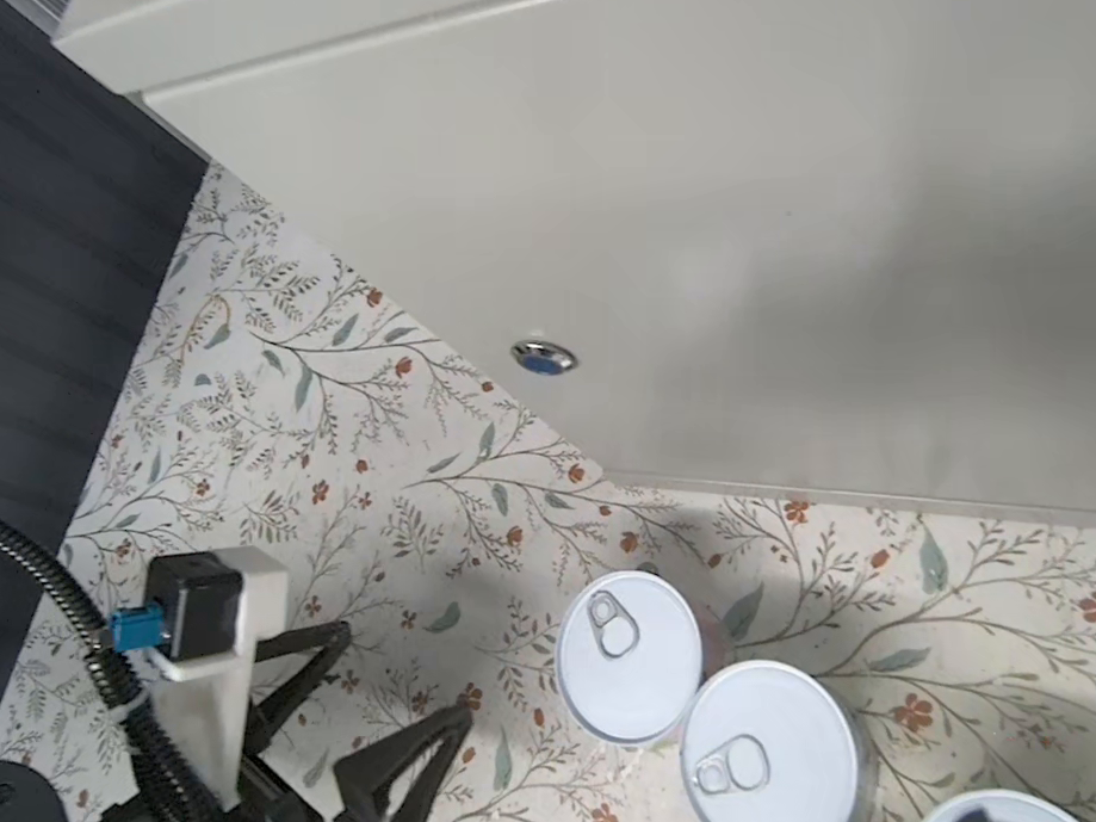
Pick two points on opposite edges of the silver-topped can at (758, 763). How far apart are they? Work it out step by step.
Physical size ≈ 7.5 cm
Edge pixels: (681, 763), (861, 763)
Apparent size = 861 − 681 = 180 px
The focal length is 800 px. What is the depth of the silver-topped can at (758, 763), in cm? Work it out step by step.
Distance from the camera = focal length × physical size ÷ apparent size = 800 × 7.5 ÷ 180 = 33.3 cm
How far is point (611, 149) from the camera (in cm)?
18.8
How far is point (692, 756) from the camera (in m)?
0.351
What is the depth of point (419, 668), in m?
0.500
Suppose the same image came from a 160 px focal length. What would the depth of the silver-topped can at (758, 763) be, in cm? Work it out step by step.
Distance from the camera = focal length × physical size ÷ apparent size = 160 × 7.5 ÷ 180 = 6.7 cm
